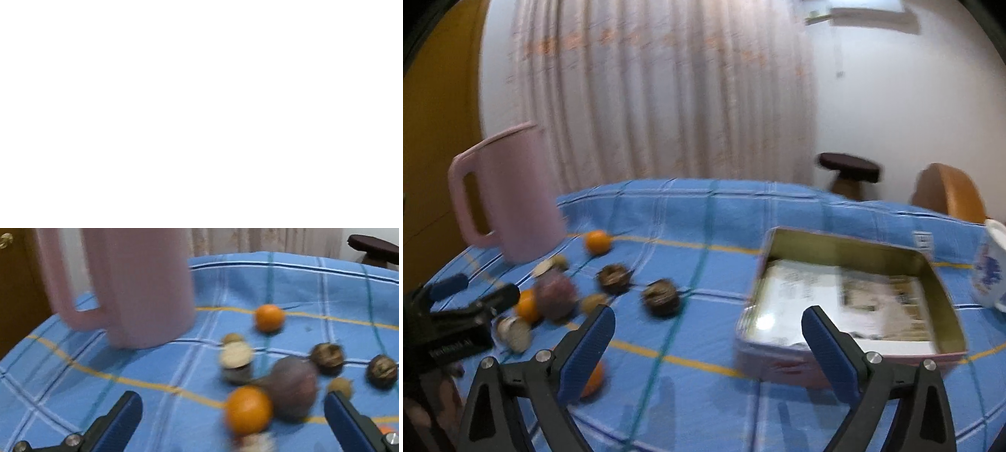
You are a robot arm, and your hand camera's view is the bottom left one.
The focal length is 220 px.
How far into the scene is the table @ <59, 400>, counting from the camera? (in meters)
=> 0.174 meters.
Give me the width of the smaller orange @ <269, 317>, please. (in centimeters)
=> 4.0 centimeters.
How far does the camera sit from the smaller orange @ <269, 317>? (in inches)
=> 10.2 inches.
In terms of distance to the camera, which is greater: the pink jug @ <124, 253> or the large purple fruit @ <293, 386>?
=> The pink jug.
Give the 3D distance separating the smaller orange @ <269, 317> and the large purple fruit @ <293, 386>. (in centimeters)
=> 12.2 centimeters.
